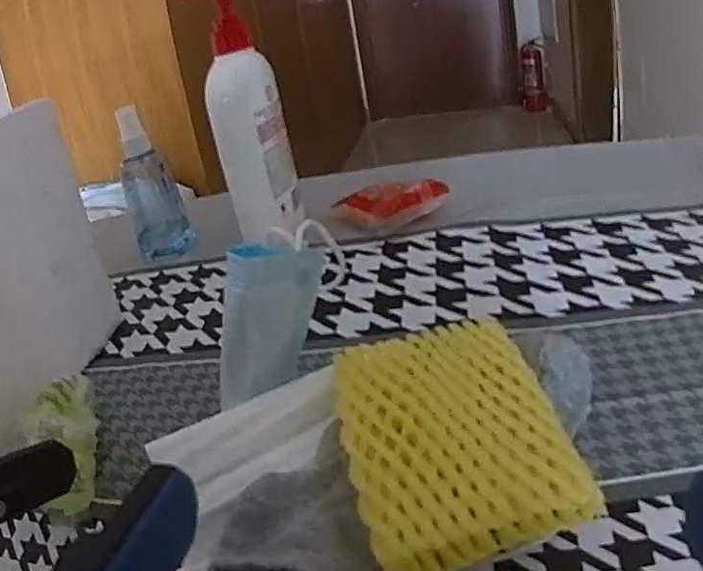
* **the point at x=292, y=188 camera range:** 0.433m.
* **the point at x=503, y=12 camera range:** 3.381m.
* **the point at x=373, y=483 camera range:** 0.170m.
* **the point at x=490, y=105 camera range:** 3.700m.
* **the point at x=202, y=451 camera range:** 0.219m.
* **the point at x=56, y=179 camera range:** 0.324m.
